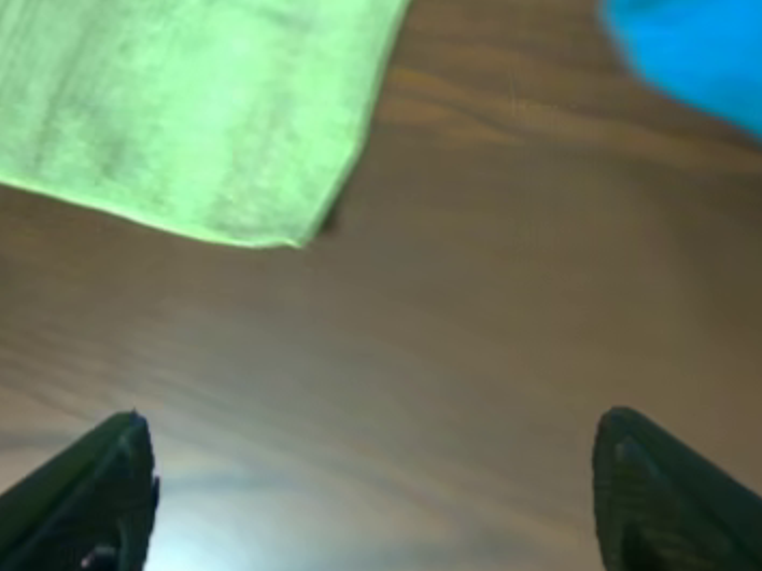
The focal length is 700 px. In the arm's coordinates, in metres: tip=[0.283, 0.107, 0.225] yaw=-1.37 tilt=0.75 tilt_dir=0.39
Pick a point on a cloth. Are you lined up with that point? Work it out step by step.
Cloth: at (138, 50)
Spot straight below the gripper: (452, 437)
Offset right in the picture: about -0.170 m
Offset up in the picture: about 0.206 m
Picture right, in the arm's axes = (cos(yaw), sin(yaw)) = (cos(-1.37), sin(-1.37)) = (0.199, -0.980)
Picture up, in the arm's axes = (-sin(yaw), cos(yaw)) = (0.980, 0.199)
Move = offset right * picture right + offset up * picture up = -0.170 * (0.199, -0.980) + 0.206 * (0.980, 0.199) = (0.168, 0.208) m
Target = tip + move = (0.283, 0.107) + (0.168, 0.208) = (0.451, 0.315) m
Distance to move = sqrt(0.168^2 + 0.208^2) = 0.267 m
Lined up (within 0.02 m)? 0.267 >= 0.02, so no
